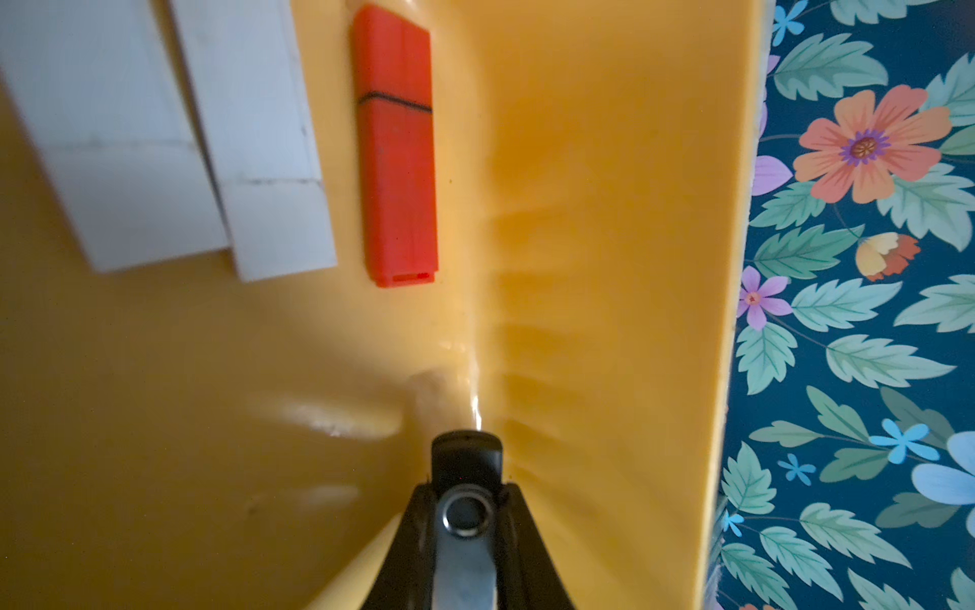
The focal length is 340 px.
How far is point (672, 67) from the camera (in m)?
0.06
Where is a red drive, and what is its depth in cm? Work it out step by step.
Pixel: (397, 153)
Edge pixels: (358, 147), (433, 143)
Apparent size = sqrt((433 - 358)^2 + (147 - 143)^2) = 75 px
True size ≈ 1.8 cm
Depth = focal length * true size / apparent size = 340 * 1.8 / 75 = 8.2 cm
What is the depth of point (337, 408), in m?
0.08
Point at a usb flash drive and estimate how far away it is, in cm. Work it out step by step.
Pixel: (400, 183)
Edge pixels: (360, 147), (433, 144)
Apparent size = sqrt((433 - 360)^2 + (147 - 144)^2) = 73 px
True size ≈ 1.7 cm
Depth = focal length * true size / apparent size = 340 * 1.7 / 73 = 7.9 cm
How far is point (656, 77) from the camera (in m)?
0.07
